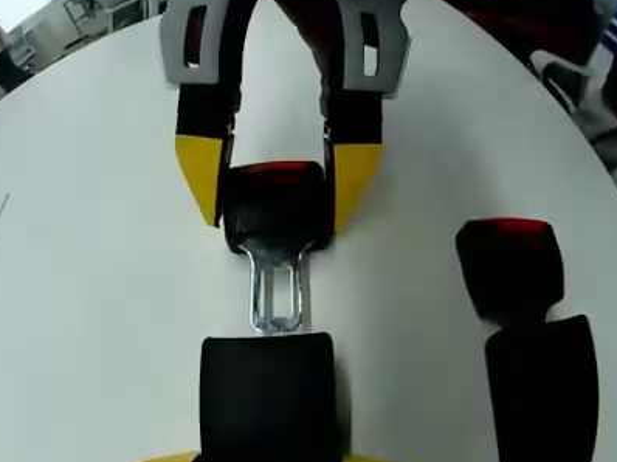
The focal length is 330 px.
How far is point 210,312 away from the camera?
0.146m

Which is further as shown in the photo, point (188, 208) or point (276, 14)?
point (276, 14)

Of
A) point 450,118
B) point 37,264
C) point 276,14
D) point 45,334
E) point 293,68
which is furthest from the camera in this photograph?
point 276,14

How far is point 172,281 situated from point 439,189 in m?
0.156

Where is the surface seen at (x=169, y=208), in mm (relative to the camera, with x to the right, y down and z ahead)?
(-81, -16, 182)

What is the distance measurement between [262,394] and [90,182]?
204 mm

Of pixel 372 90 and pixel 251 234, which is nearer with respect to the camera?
pixel 372 90

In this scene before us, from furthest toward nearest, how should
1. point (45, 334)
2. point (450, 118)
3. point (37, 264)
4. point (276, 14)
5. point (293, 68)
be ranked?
point (276, 14) > point (293, 68) > point (450, 118) > point (37, 264) > point (45, 334)

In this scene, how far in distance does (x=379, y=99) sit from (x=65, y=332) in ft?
0.648

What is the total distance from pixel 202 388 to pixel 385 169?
5.97 inches

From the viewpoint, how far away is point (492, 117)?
0.732ft

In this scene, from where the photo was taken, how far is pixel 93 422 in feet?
0.377

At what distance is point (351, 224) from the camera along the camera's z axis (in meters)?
0.169

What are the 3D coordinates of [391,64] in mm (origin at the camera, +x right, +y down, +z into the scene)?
(35, -68, 119)

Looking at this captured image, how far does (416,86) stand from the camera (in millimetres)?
241

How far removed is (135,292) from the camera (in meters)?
0.153

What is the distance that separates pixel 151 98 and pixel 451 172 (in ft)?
0.819

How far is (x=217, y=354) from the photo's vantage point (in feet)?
0.340

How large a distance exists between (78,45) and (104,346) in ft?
13.997

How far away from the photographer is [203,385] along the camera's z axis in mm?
99

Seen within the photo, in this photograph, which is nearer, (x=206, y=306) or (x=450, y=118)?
(x=206, y=306)

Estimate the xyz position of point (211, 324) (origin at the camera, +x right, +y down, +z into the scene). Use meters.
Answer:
(-0.045, 0.043, 0.142)

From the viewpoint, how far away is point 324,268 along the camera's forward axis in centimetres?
15.6
